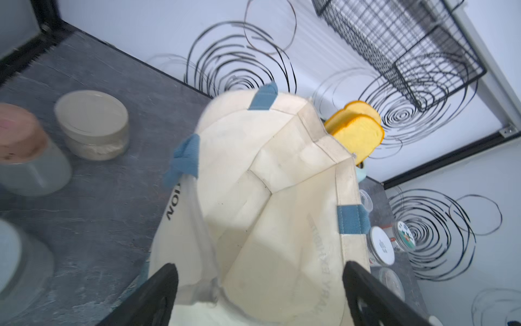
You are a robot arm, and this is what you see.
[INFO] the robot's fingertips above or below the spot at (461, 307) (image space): above
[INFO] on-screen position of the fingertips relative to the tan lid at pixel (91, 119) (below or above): below
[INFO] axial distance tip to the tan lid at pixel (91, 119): 19.7cm
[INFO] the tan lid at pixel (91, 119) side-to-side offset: left: 23.8cm
